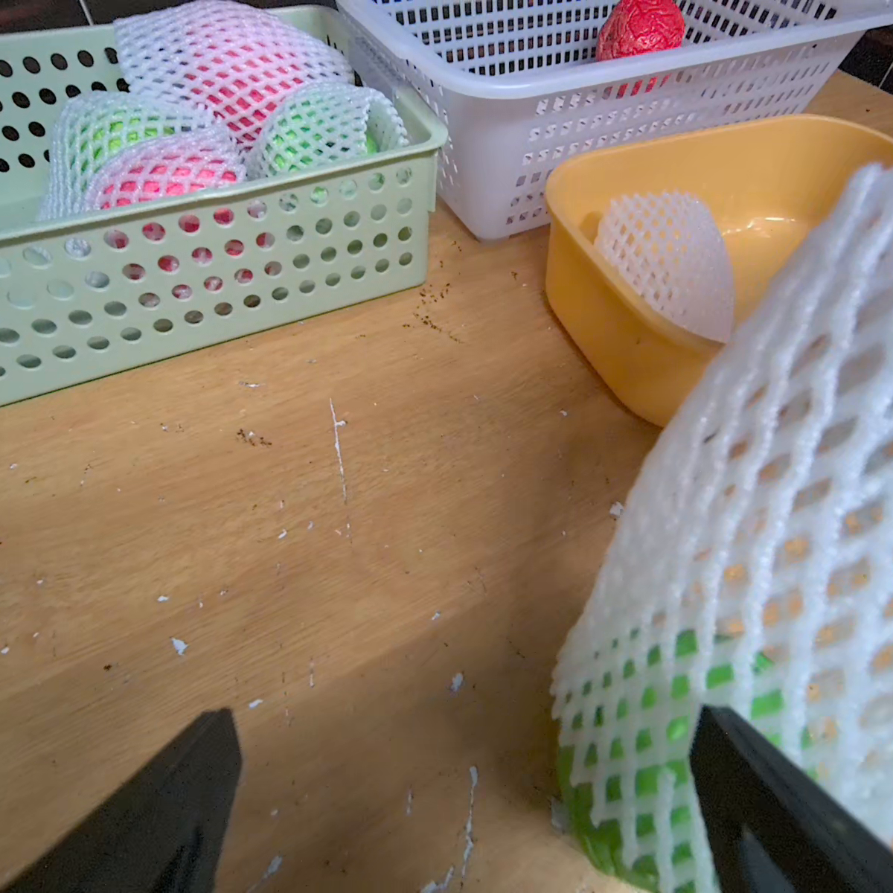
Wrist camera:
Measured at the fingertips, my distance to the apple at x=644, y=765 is 5.3cm.
